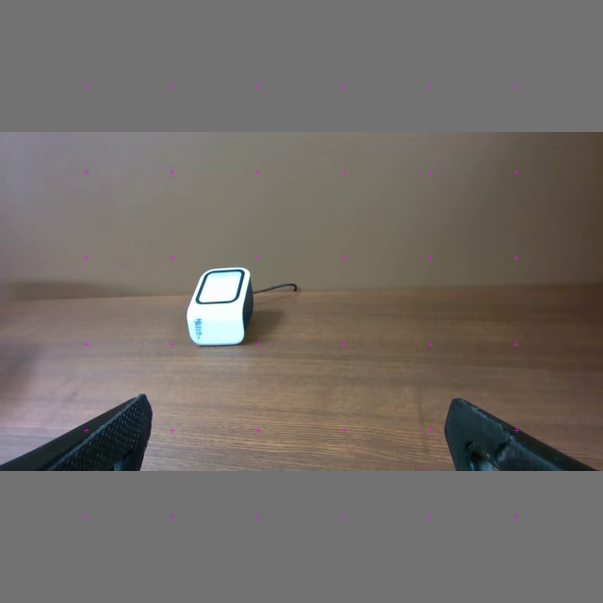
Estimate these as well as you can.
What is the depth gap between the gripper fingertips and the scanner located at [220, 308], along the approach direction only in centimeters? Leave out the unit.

35

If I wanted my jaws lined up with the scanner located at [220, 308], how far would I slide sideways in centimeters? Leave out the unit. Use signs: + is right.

-12

